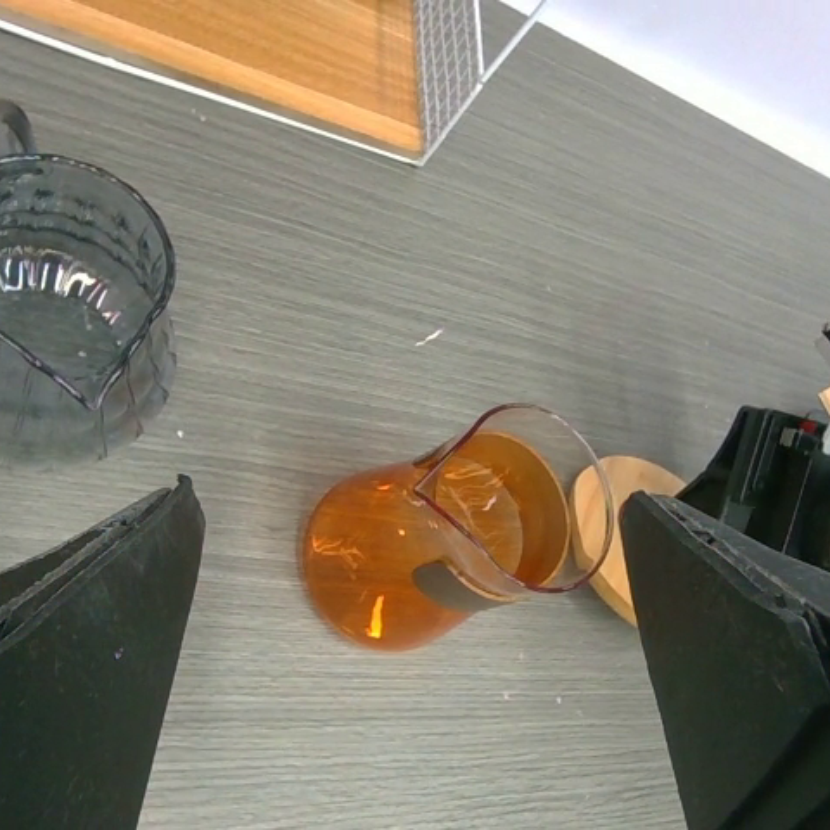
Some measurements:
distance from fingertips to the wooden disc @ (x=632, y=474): 33.4 centimetres
